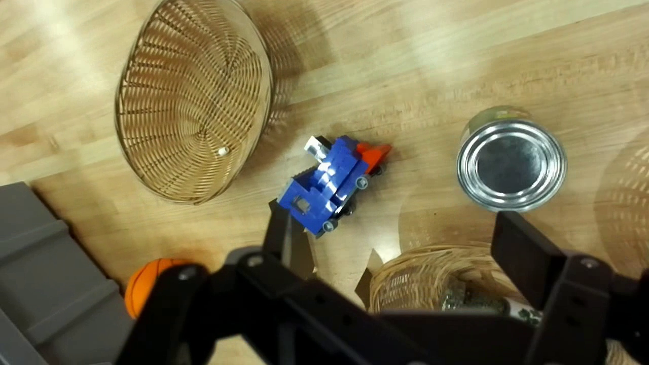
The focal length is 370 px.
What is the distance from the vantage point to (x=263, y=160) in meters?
0.41

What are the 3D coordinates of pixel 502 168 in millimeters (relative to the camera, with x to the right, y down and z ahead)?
(120, -10, 251)

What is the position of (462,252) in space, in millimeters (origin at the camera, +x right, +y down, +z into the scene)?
(128, 65, 348)

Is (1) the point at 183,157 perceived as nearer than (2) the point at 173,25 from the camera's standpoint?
No

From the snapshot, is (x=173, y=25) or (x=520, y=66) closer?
(x=520, y=66)

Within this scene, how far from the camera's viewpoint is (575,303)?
0.09 meters

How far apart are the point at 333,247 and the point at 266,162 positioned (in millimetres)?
120

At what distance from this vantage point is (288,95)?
0.38 meters

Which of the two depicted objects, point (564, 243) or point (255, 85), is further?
point (255, 85)

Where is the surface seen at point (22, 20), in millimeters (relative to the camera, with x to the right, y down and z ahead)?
(-377, -203, 465)

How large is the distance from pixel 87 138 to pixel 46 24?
143 mm

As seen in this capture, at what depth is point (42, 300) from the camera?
0.49 meters

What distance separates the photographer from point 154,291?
0.10 m

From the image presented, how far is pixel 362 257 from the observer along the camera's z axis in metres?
0.41

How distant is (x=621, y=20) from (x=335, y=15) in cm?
21.7

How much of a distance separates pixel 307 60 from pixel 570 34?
21.7 centimetres

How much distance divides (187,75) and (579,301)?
1.332ft

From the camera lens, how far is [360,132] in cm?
36.3

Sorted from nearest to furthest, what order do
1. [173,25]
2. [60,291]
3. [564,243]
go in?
[564,243]
[173,25]
[60,291]

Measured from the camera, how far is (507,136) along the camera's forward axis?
0.806ft

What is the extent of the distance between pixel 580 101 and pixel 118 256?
599 millimetres

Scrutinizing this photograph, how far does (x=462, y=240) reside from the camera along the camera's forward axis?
1.174ft

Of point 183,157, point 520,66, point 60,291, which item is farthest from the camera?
point 60,291
